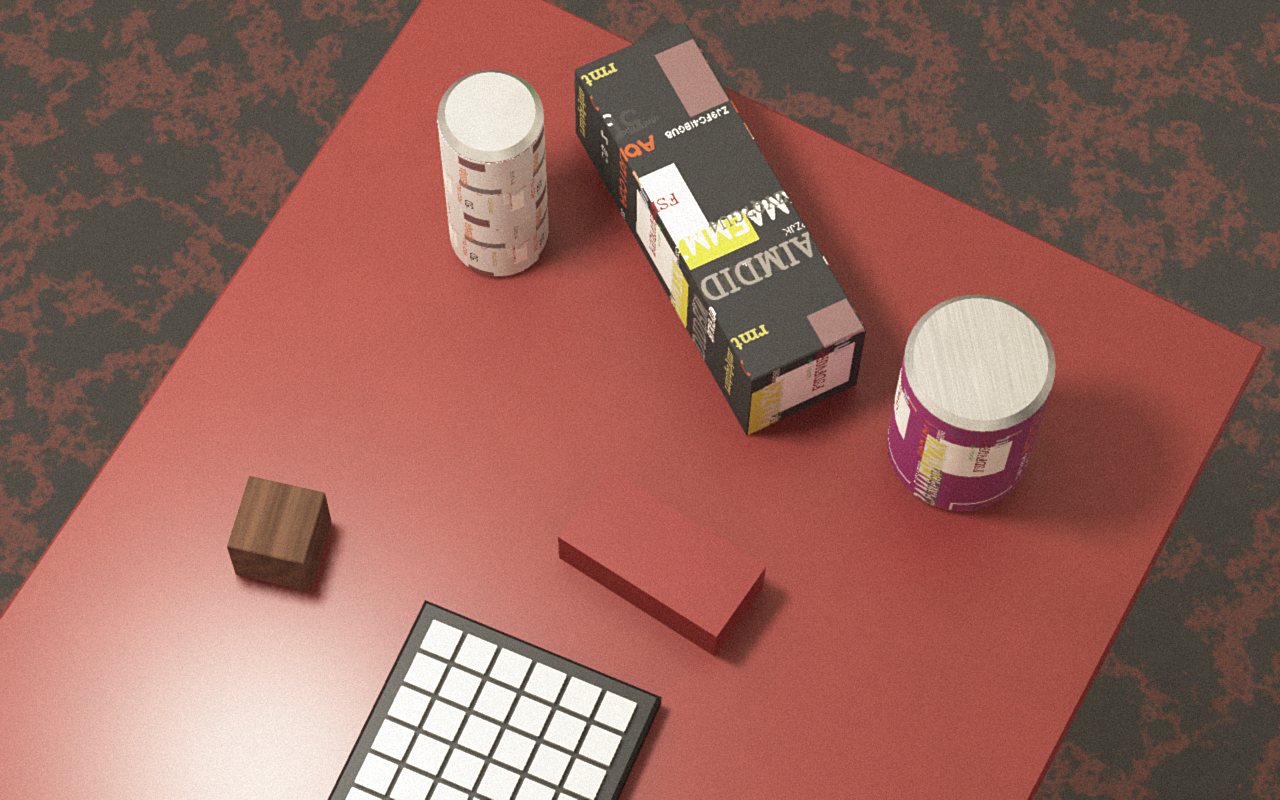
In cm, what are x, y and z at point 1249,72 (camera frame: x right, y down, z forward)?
(52.6, -28.3, 258.1)

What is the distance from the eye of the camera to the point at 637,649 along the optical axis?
151.4 cm

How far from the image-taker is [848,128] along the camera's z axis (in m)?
2.56

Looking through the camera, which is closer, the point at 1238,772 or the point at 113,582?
the point at 113,582

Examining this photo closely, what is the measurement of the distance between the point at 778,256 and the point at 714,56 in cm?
107.7

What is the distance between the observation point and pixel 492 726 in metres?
1.48

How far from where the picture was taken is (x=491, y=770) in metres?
1.47

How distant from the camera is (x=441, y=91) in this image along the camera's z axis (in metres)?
1.65

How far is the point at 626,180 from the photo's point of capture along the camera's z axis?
157.1cm

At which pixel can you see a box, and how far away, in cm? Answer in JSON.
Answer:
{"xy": [717, 228], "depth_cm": 153.5}

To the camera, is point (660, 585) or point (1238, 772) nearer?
point (660, 585)

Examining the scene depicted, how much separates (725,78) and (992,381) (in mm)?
1154

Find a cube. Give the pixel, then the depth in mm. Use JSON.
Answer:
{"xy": [279, 533], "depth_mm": 1496}

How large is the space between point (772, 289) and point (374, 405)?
22.0 centimetres

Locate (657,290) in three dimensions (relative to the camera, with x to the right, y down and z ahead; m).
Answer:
(0.009, -0.058, 1.598)

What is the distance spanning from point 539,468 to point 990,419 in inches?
9.75

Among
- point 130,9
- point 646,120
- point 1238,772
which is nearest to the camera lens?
point 646,120

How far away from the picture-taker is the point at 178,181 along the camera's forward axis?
252.8 centimetres

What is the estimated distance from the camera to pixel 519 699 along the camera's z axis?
4.881ft
